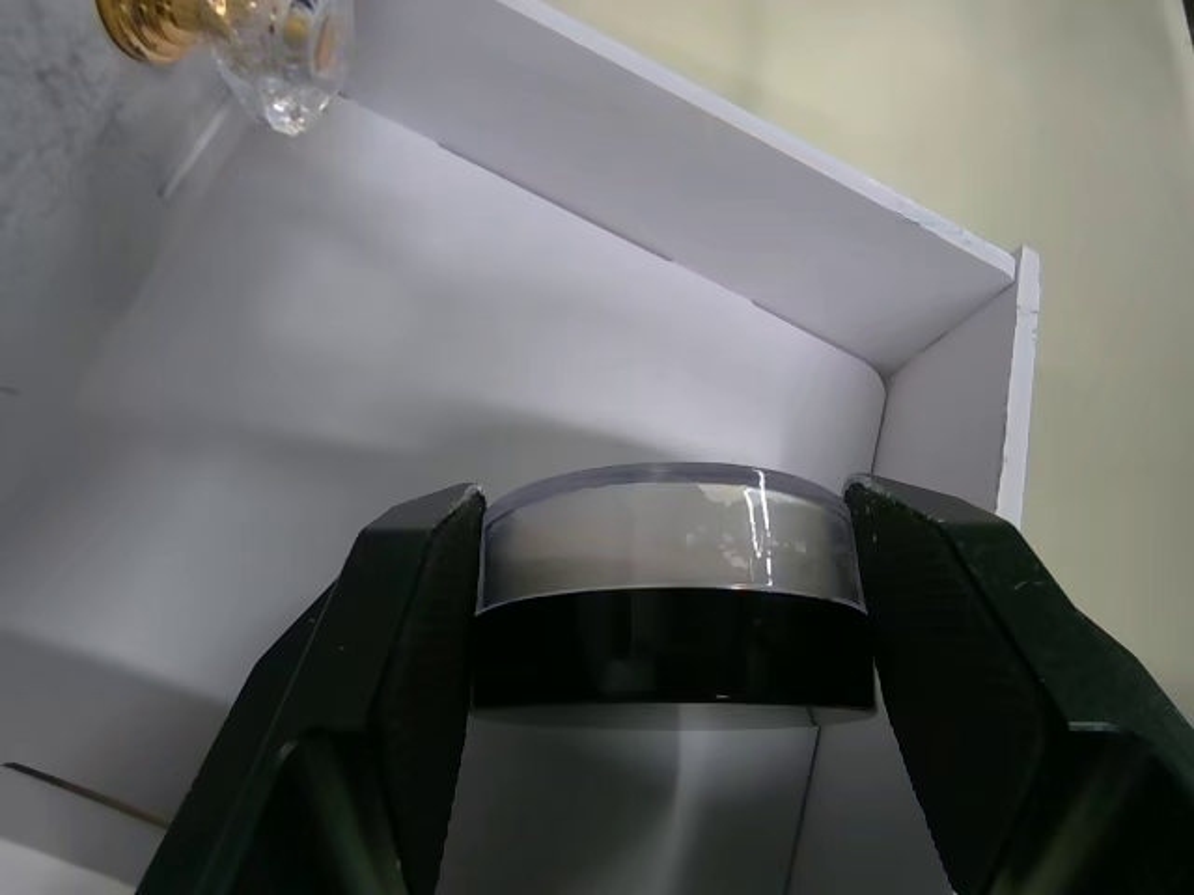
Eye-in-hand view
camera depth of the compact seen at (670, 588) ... 74 mm
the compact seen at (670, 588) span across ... 25 mm
